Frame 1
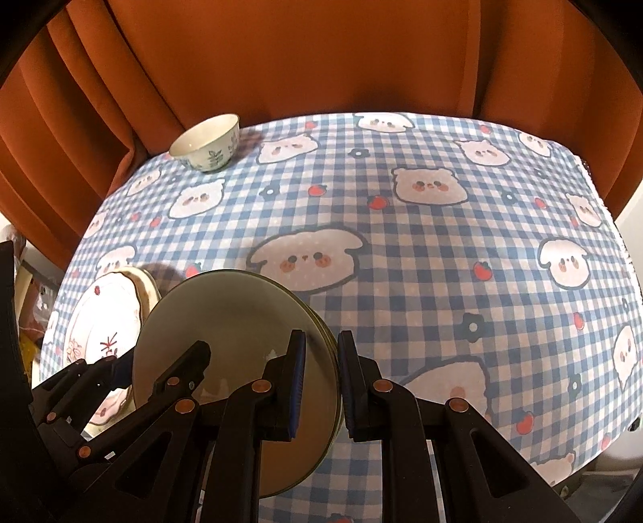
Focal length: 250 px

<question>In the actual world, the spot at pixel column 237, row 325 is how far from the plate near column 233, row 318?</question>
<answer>0.2 inches</answer>
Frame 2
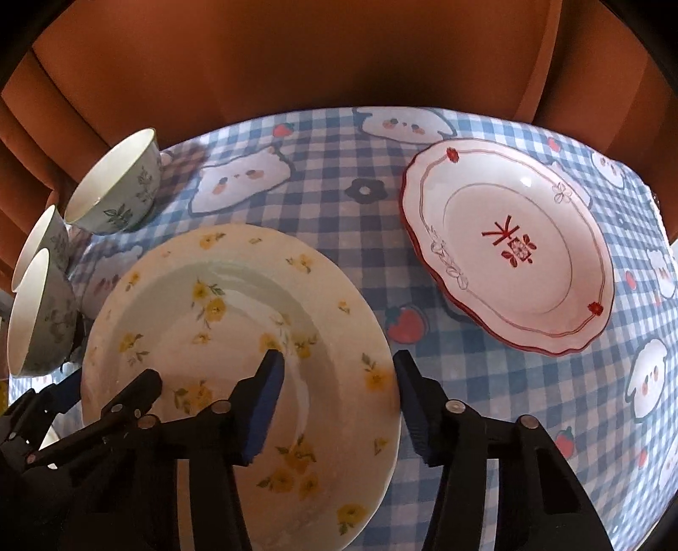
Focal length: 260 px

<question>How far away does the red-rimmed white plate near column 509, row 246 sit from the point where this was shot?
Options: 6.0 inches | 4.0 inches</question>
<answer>6.0 inches</answer>
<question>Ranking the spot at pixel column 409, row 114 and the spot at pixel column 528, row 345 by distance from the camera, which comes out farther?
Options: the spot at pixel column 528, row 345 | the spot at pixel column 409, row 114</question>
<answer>the spot at pixel column 409, row 114</answer>
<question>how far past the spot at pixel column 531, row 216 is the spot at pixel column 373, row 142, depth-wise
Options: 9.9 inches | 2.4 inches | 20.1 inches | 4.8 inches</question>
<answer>2.4 inches</answer>
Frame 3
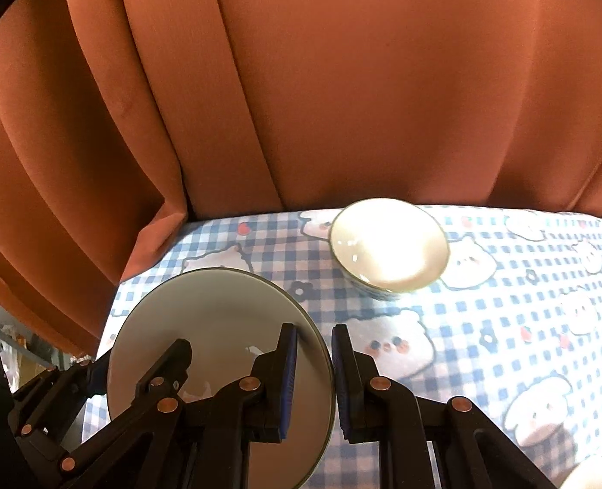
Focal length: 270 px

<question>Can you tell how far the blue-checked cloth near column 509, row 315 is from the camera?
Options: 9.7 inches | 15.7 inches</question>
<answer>9.7 inches</answer>
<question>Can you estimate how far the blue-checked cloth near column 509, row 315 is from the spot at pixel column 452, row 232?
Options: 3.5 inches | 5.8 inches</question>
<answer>5.8 inches</answer>
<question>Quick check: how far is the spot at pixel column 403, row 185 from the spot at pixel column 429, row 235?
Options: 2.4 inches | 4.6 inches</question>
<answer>4.6 inches</answer>
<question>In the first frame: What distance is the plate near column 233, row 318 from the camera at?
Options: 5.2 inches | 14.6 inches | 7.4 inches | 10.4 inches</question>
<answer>5.2 inches</answer>
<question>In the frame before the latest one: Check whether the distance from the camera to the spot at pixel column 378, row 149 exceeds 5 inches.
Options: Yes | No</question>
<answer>Yes</answer>
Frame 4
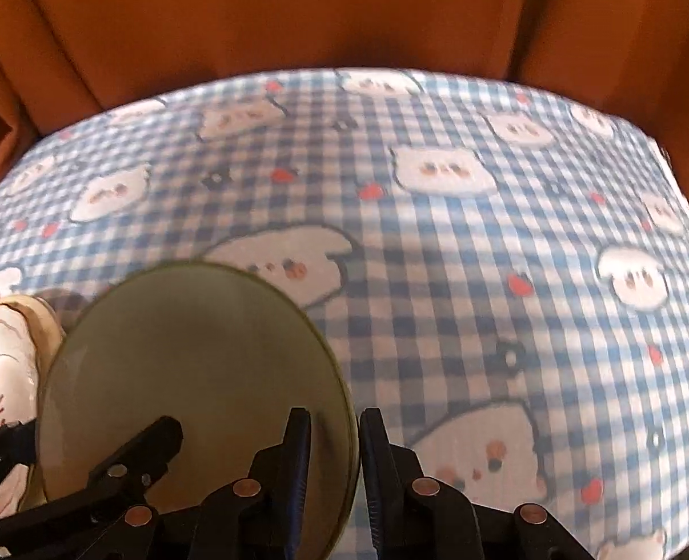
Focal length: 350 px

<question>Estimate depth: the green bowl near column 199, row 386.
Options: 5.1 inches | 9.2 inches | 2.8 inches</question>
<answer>5.1 inches</answer>
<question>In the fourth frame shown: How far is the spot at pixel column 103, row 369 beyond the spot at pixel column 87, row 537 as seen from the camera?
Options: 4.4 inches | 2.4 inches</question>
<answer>2.4 inches</answer>
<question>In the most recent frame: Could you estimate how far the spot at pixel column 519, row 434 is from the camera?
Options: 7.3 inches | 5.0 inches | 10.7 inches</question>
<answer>7.3 inches</answer>
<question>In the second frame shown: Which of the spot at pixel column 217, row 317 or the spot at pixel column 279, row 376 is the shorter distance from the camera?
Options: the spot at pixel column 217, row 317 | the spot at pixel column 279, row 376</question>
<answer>the spot at pixel column 279, row 376</answer>
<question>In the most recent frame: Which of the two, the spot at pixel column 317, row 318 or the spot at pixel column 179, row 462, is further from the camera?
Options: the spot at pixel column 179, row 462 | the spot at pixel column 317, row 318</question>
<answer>the spot at pixel column 317, row 318</answer>
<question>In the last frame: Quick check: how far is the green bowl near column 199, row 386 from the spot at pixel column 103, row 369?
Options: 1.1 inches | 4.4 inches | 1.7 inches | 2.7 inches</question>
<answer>1.7 inches</answer>
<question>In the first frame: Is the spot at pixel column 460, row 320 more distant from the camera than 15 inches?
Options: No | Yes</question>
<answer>No</answer>
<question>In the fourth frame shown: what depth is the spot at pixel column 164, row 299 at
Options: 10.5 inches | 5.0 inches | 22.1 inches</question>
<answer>5.0 inches</answer>
